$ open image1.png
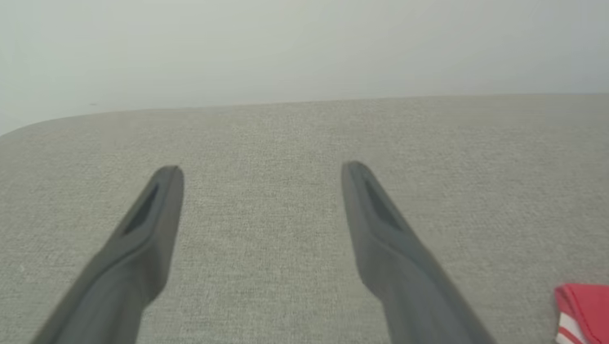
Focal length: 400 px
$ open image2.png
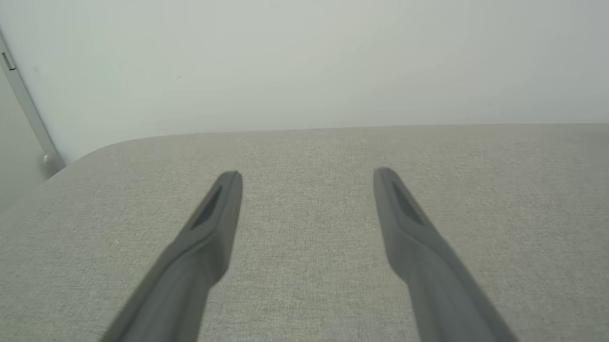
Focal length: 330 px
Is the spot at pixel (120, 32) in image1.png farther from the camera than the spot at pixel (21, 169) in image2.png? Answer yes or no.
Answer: no
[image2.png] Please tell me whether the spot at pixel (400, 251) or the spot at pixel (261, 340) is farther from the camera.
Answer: spot at pixel (261, 340)
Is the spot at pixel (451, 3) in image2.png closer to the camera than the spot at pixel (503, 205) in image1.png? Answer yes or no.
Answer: no
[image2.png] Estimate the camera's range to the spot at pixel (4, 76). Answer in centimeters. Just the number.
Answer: 71.1
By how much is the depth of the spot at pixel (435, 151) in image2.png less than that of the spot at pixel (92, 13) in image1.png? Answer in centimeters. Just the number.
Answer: 19.2
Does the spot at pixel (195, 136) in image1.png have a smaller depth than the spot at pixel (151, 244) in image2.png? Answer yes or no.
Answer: no
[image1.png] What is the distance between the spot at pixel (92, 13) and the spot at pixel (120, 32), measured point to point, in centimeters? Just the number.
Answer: 4.9
